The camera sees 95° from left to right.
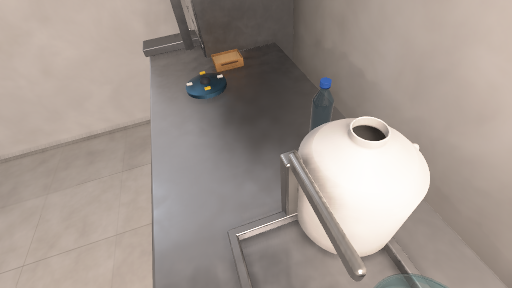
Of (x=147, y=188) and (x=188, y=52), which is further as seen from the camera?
(x=147, y=188)

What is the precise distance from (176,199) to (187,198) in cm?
3.5

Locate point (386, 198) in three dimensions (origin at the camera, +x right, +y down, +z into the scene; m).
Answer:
(0.229, 0.095, 0.414)

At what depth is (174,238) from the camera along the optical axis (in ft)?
2.141

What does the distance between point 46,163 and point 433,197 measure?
9.906 ft

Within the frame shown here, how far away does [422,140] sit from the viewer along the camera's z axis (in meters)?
1.032

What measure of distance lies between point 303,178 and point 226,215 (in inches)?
13.39

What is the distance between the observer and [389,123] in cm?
119.5

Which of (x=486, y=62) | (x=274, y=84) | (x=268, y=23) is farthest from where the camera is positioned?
(x=268, y=23)

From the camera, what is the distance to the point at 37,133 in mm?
2276

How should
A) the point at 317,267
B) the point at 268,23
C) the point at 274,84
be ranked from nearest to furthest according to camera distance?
1. the point at 317,267
2. the point at 274,84
3. the point at 268,23

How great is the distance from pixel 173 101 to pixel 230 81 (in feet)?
0.956

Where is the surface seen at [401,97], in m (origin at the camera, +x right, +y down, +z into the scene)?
(0.660, -0.211, 1.074)

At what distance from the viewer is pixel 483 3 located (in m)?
0.687

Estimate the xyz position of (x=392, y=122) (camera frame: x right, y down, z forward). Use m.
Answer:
(0.676, -0.107, 1.173)

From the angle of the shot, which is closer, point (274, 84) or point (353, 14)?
point (274, 84)

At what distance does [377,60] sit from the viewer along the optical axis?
45.21 inches

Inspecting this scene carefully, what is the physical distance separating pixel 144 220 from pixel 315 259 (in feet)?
5.003

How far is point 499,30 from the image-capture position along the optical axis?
670 mm

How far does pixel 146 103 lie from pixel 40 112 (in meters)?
0.893

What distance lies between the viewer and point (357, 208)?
42.2 cm

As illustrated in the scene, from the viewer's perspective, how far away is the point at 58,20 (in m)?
1.755

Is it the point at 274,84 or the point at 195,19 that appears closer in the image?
the point at 274,84
